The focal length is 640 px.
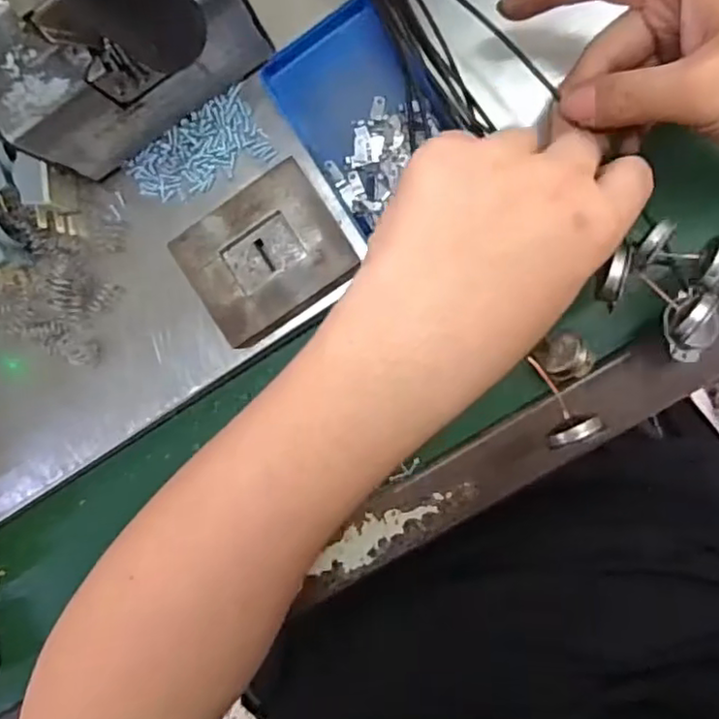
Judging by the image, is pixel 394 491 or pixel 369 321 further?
pixel 394 491

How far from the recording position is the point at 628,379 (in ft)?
1.131

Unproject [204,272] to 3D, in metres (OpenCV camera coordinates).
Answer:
(-0.078, -0.044, 0.323)

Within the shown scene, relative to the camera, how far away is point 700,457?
427 millimetres

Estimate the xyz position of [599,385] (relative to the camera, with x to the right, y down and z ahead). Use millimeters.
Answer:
(130, 14, 346)

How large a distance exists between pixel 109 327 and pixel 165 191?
0.082m

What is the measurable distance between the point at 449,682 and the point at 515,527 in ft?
0.317

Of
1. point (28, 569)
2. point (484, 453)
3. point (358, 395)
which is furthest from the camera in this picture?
point (28, 569)

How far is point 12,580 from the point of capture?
0.406 m

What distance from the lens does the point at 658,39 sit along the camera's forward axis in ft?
0.885

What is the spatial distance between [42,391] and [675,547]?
1.188ft

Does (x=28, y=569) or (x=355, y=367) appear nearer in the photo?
(x=355, y=367)

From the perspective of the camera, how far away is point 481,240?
0.223m

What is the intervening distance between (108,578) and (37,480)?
0.443 feet

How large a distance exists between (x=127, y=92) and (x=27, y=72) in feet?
0.134

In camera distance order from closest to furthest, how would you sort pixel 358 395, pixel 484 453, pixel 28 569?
pixel 358 395, pixel 484 453, pixel 28 569

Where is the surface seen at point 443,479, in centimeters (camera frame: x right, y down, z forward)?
(4.7, 6.7, 35.9)

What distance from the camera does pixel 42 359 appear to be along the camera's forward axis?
36.2 cm

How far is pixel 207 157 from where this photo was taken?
1.133ft

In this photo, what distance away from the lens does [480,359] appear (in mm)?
224

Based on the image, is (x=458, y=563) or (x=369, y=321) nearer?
(x=369, y=321)

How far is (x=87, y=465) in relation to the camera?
367 mm

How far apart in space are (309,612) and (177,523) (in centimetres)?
22.0
